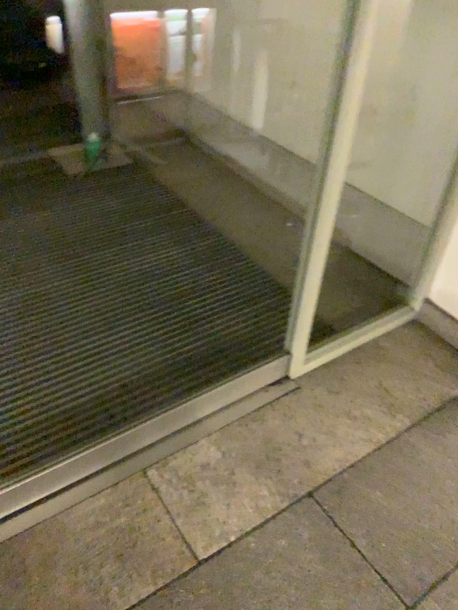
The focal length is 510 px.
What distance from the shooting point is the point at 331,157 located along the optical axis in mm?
1313

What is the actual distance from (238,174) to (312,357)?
5.30 ft

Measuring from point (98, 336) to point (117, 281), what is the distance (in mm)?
339

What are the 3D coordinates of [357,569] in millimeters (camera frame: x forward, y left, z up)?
(1272, -323, -675)

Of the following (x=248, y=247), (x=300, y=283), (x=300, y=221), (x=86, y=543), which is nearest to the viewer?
(x=86, y=543)

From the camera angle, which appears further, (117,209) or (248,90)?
(248,90)

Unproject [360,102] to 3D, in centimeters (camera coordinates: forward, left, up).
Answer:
(119, -31, 46)

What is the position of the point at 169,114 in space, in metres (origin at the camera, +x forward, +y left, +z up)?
(3.61, 0.41, 1.30)

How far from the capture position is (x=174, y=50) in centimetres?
339

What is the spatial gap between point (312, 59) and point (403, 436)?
1.72 m

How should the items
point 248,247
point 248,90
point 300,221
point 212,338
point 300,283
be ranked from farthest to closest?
point 248,90 → point 300,221 → point 248,247 → point 212,338 → point 300,283

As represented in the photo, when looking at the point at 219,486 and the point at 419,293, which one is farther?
the point at 419,293

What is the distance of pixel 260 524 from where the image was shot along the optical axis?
1354 mm

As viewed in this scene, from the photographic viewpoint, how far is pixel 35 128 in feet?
11.2

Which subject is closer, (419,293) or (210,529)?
(210,529)

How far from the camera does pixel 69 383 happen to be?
1.71 meters

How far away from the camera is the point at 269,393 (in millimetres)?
1703

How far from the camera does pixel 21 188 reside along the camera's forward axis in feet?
9.05

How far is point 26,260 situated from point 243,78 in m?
1.56

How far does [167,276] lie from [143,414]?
0.79 m

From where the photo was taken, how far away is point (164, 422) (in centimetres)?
152

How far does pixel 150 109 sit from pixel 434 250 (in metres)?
2.54

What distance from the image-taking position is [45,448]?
58.7 inches
